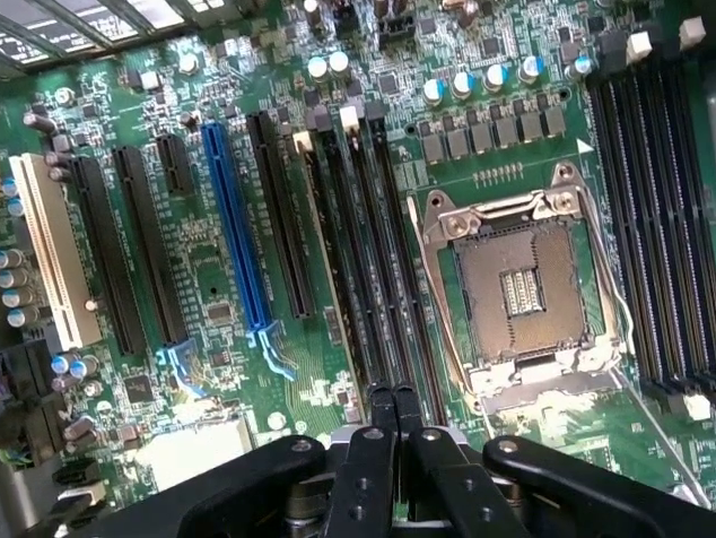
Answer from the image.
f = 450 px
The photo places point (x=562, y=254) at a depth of eight inches.
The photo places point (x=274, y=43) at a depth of eight inches.
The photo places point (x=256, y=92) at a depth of eight inches.
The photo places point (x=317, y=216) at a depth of eight inches.
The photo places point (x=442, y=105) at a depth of eight inches.
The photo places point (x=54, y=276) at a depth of seven inches.
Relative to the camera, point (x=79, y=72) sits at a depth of eight inches.
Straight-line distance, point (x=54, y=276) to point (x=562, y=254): nine inches.
